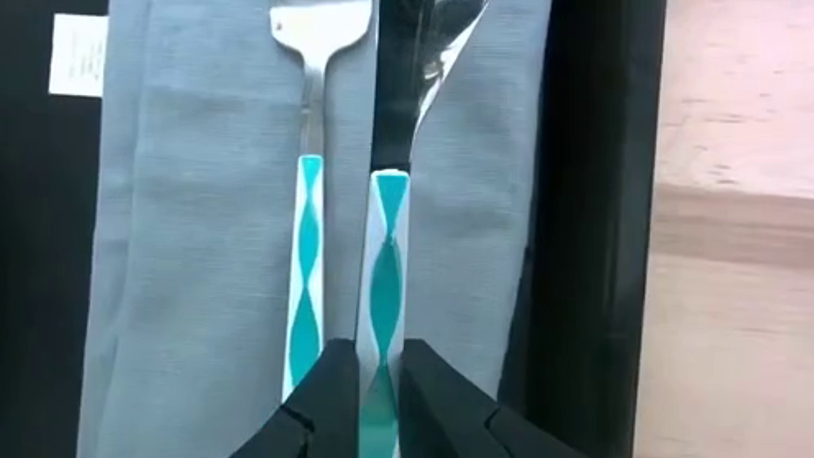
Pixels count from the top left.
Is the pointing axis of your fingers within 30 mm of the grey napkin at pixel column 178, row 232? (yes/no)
no
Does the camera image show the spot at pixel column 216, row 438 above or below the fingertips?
In the camera image, the spot at pixel column 216, row 438 is below the fingertips.
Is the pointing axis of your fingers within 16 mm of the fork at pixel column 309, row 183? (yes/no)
no
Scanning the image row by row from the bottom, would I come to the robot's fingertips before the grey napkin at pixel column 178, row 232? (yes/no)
Yes.
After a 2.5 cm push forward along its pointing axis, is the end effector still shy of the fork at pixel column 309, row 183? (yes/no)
yes
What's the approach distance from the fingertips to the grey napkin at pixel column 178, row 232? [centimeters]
5.9 cm more.
